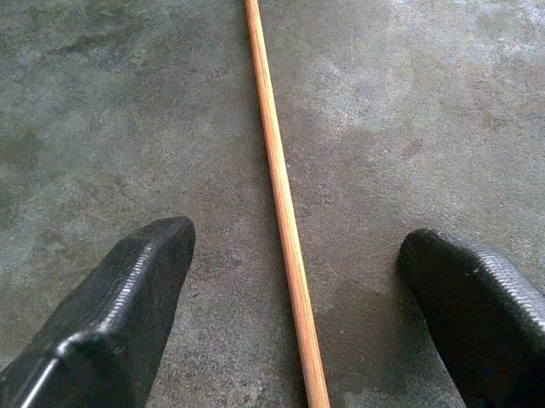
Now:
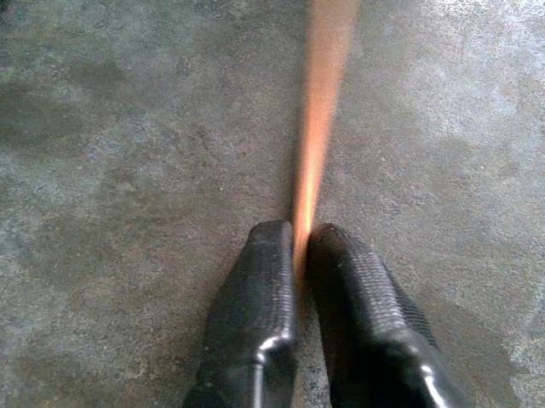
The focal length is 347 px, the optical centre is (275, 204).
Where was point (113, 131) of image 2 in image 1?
[39, 197]
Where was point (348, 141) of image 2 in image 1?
[253, 156]
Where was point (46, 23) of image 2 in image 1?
out of view
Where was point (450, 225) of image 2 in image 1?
[362, 215]
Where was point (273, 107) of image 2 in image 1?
[180, 141]
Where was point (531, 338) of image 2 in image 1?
hidden
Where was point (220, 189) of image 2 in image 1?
hidden
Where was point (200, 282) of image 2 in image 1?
hidden
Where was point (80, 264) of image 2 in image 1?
[21, 328]
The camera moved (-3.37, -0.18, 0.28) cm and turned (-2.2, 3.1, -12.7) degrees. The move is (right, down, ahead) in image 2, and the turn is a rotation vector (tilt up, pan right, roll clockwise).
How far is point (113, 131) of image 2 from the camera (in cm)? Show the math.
In image 1: (39, 197)
Lens distortion: small
With the camera's turn undone = (39, 197) rotated by (2.2, -3.1, 12.7) degrees = (19, 127)
Parallax in x = 19 - 113 = -94 px
Pixels from centre = 19 - 275 = -256 px
Depth = (focal length × move right - pixels from centre × move ahead) / parallax = (347 × (-3.37) - (-256) × 0.28) / (-94) = (-1169.39 - (-71.68)) / (-94) = -1097.71 / (-94) = 11.7 cm
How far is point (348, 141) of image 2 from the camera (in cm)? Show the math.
In image 1: (253, 156)
Lens distortion: small
With the camera's turn undone = (253, 156) rotated by (2.2, -3.1, 12.7) degrees = (247, 136)
Parallax in x = 247 - 348 = -101 px
Pixels from centre = 247 - 275 = -28 px
Depth = (focal length × move right - pixels from centre × move ahead) / parallax = (347 × (-3.37) - (-28) × 0.28) / (-101) = (-1169.39 - (-7.84)) / (-101) = -1161.55 / (-101) = 11.5 cm
